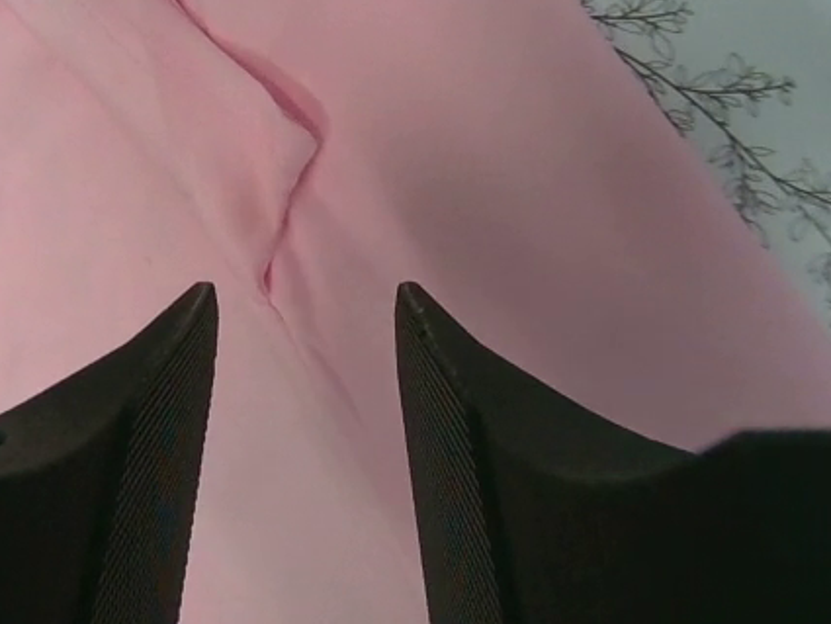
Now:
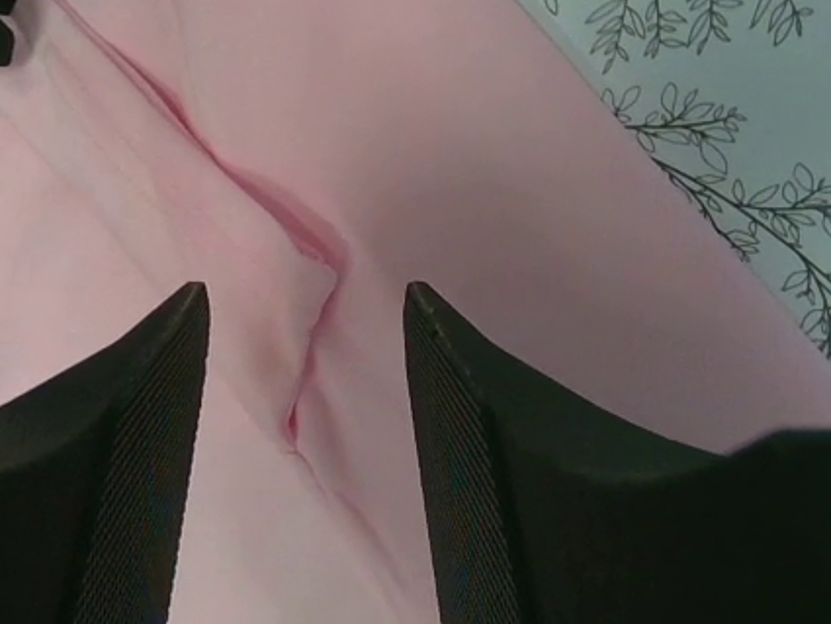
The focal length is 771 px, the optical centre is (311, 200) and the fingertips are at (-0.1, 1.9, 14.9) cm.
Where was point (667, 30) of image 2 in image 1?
out of view
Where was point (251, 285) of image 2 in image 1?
[237, 146]
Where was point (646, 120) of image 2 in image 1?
[607, 11]
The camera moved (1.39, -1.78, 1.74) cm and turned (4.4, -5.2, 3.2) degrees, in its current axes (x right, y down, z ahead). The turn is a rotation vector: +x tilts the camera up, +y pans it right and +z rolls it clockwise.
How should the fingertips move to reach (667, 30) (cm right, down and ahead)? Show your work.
Same point in image 1: out of view, so can't triangulate
Depth by eye ~ 15.1 cm
Right of the camera = (x - centre x) * depth / focal length = (667 - 311) * 15.1 / 771 = 7.0 cm
Down from the camera = (y - centre y) * depth / focal length = (30 - 200) * 15.1 / 771 = -3.3 cm
From the fingertips = (right, down, depth) - fingertips = (7.0, -3.3, 15.1) - (-0.1, 1.9, 14.9) = (7.1, -5.2, 0.2) cm
Between the fingers? no
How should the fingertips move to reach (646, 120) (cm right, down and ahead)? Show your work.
Same point in image 1: (607, 11)
Lens distortion: small
Corrected for the turn = (607, 11) rotated by (-4.4, 5.2, -3.2) degrees = (675, 48)
Shift in y = 48 - 120 = -72 px
Pixels from centre = 48 - 200 = -152 px
Depth = (focal length * move down - pixels from centre * move ahead) / shift = (771 * (-1.78) - (-152) * 1.74) / (-72) = (-1372.38 - (-264.48)) / (-72) = -1107.9 / (-72) = 15.4 cm
Right of the camera = (x - centre x) * depth / focal length = (646 - 311) * 15.4 / 771 = 6.7 cm
Down from the camera = (y - centre y) * depth / focal length = (120 - 200) * 15.4 / 771 = -1.6 cm
From the fingertips = (right, down, depth) - fingertips = (6.7, -1.6, 15.4) - (-0.1, 1.9, 14.9) = (6.8, -3.5, 0.5) cm
Between the fingers? no
